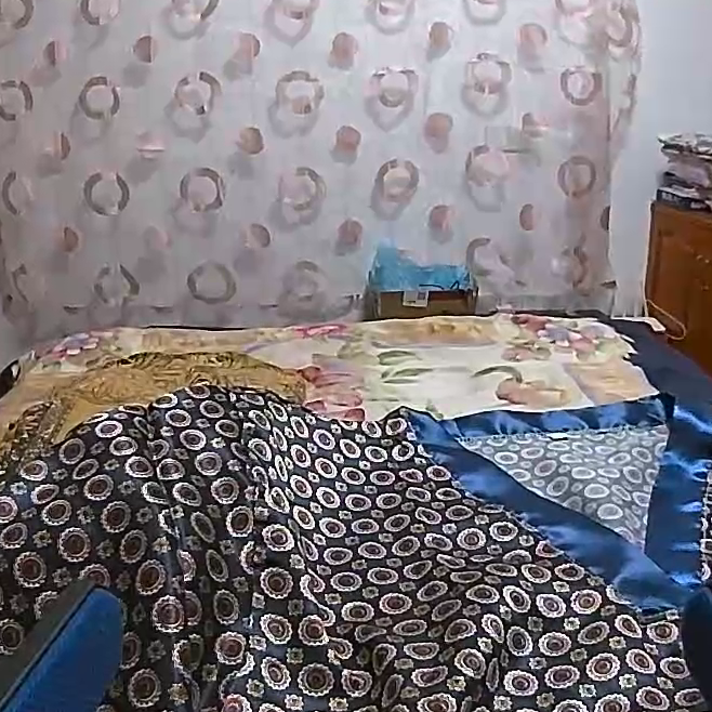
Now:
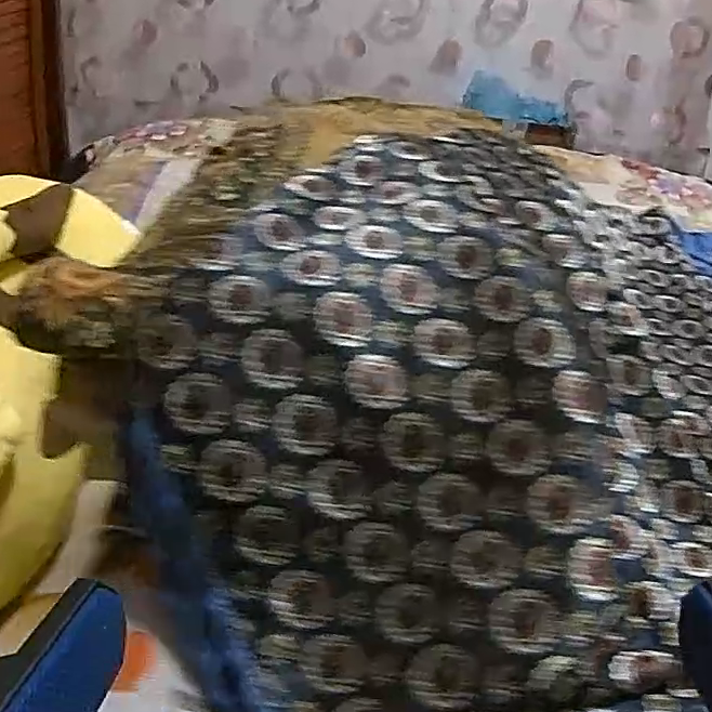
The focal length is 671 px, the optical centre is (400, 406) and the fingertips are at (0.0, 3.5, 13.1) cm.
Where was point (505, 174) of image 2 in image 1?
[198, 430]
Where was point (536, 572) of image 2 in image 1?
out of view
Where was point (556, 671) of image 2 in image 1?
out of view
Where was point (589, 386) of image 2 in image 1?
[179, 608]
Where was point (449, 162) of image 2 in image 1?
[141, 433]
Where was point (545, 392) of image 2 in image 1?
[147, 613]
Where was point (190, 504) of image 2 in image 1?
out of view
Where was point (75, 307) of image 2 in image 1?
out of view
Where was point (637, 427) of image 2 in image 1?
[275, 625]
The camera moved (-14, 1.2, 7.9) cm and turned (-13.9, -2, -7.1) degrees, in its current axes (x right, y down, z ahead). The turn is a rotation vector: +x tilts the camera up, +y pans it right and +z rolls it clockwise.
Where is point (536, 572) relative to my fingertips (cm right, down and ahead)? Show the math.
In image 1: out of view, so can't triangulate
Depth by eye ≈ 16.5 cm
Right of the camera ≈ 3.5 cm
Down from the camera ≈ 4.2 cm
Offset = (right, down, depth) - fingertips = (3.5, 4.2, 16.5) - (0.0, 3.5, 13.1) = (3.5, 0.7, 3.4) cm
Would closing now pinch that exact spot? no
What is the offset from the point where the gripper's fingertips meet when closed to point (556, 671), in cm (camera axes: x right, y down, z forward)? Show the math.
In image 1: out of view, so can't triangulate
Depth by eye ≈ 15.7 cm
Right of the camera ≈ 4.0 cm
Down from the camera ≈ 6.7 cm
Offset = (right, down, depth) - fingertips = (4.0, 6.7, 15.7) - (0.0, 3.5, 13.1) = (4.0, 3.2, 2.6) cm
Would closing now pinch that exact spot? no
